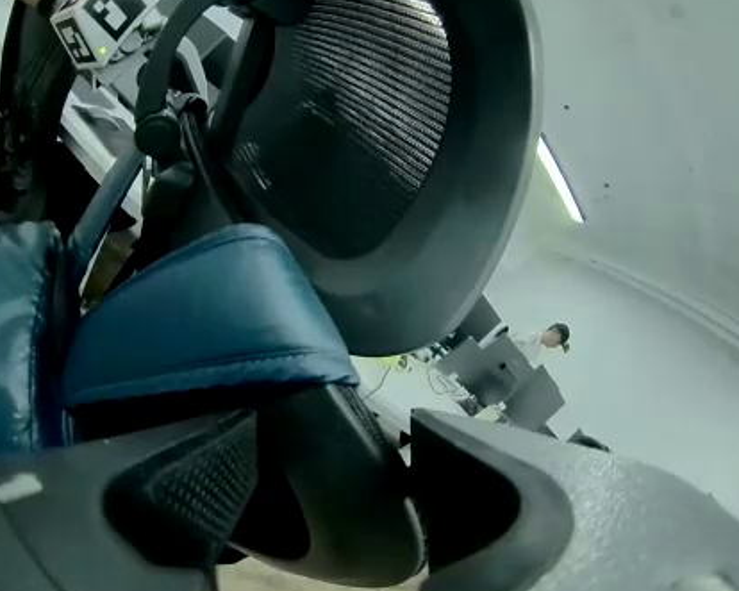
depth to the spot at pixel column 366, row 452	3.3 inches
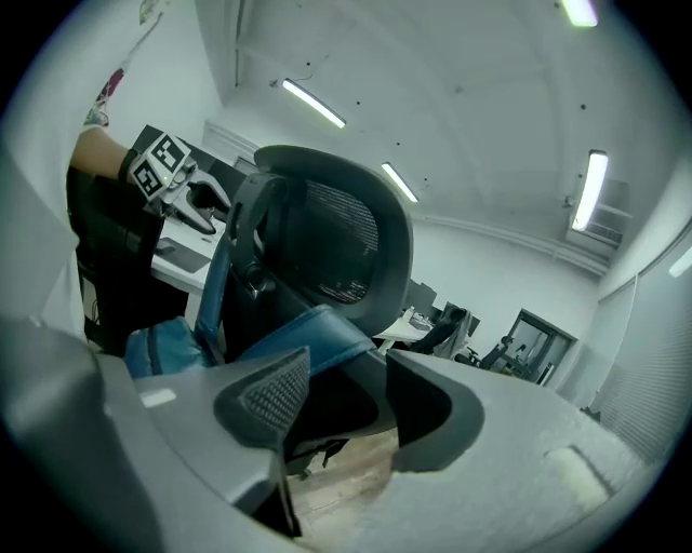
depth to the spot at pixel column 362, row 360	5.6 inches
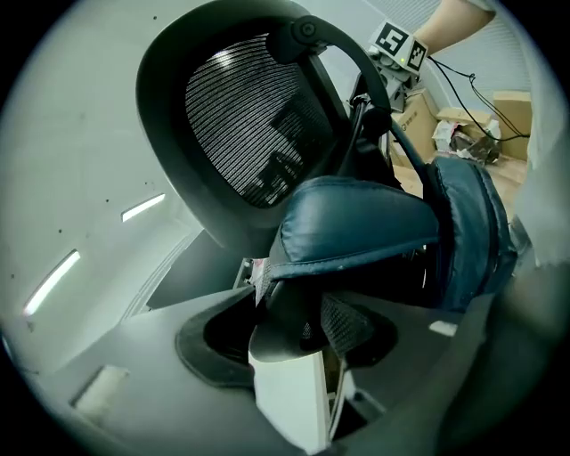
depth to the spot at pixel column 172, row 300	14.9 inches
